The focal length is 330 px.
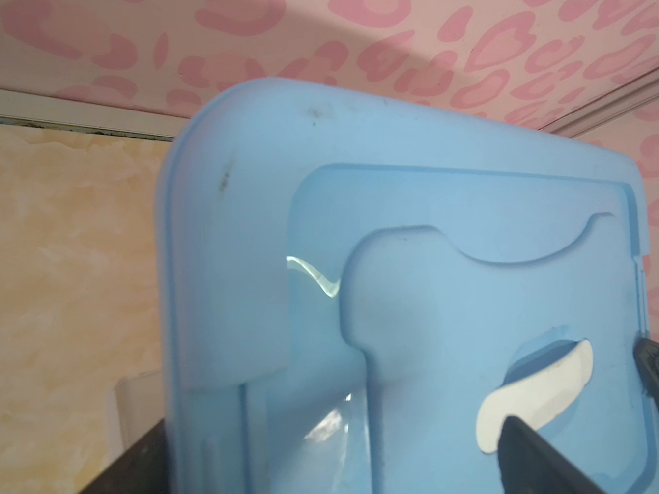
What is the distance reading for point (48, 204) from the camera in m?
0.247

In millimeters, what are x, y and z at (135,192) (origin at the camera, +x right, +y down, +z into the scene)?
(-163, -43, 281)

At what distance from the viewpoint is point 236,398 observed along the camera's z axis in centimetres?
7.9

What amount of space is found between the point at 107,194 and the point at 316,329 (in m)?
0.256

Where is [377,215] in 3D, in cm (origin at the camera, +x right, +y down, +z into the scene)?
(1.5, -1.0, 10.6)

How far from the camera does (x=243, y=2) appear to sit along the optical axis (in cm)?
24.0

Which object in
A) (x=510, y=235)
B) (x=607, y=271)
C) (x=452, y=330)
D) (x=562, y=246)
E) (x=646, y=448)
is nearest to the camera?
(x=452, y=330)

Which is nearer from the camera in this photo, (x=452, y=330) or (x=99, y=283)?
(x=452, y=330)

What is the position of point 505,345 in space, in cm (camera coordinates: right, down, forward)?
(7.9, 4.1, 14.6)

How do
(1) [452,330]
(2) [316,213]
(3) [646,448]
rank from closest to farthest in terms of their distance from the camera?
(2) [316,213], (1) [452,330], (3) [646,448]

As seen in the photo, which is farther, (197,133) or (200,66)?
(200,66)

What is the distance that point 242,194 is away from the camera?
77 mm

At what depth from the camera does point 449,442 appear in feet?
0.401

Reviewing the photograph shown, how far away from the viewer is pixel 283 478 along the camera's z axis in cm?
8.6

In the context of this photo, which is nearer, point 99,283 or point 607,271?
point 607,271

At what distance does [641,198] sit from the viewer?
0.220 m

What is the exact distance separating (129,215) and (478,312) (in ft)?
0.886

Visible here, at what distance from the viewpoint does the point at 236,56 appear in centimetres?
28.2

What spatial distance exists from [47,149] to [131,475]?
0.899 feet

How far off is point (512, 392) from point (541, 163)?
10.3 cm

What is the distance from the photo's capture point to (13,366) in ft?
0.711

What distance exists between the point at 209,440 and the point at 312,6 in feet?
0.915
